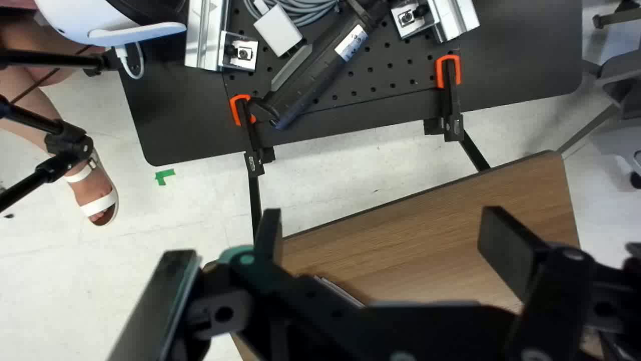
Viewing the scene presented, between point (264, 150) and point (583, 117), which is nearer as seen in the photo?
point (264, 150)

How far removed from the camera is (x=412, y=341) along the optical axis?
7.5 cm

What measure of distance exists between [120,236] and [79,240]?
0.160 metres

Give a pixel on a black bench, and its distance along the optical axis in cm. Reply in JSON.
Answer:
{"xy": [185, 115], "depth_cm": 54.2}

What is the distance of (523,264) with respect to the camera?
12.9 centimetres

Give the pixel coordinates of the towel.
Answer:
[341, 291]

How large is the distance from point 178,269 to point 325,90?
46.0 centimetres

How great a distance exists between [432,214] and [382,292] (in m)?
0.168

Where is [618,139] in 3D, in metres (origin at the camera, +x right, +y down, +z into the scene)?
(0.932, -0.134, 1.161)

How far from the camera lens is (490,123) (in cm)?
134.4

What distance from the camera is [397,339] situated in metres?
0.074

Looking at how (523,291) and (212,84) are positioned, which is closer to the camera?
(523,291)

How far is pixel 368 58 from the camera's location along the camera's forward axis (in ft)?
1.727

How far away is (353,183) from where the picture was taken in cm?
140.6

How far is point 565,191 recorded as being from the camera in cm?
60.3

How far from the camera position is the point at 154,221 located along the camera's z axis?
4.669 ft

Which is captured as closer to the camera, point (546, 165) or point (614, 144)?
point (546, 165)

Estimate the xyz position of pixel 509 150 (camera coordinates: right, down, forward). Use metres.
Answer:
(0.698, -0.118, 1.372)

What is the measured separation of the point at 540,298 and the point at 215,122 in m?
0.514
